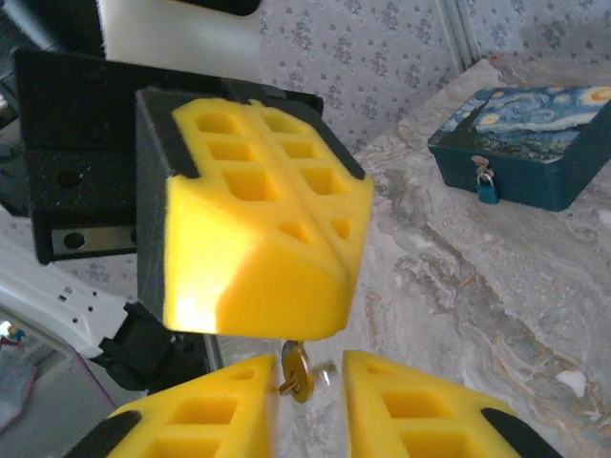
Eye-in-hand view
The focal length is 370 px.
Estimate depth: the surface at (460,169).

Approximately 48.6 cm

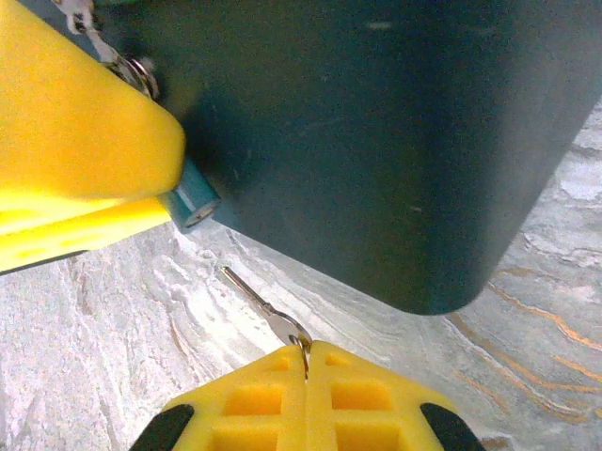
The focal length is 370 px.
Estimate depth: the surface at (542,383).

Approximately 10.4 cm

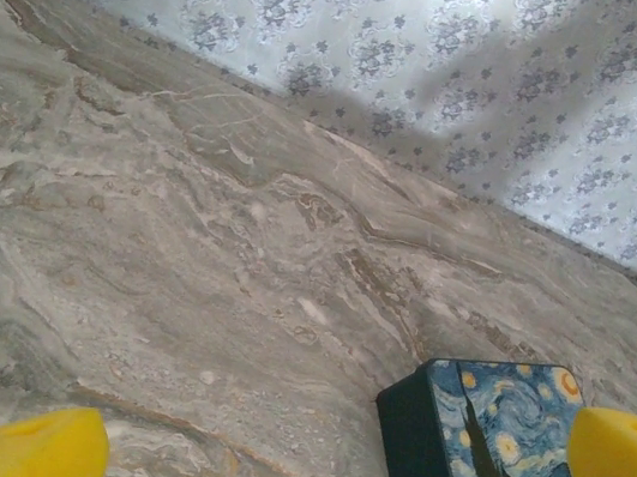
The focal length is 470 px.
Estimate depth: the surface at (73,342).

Approximately 31.8 cm

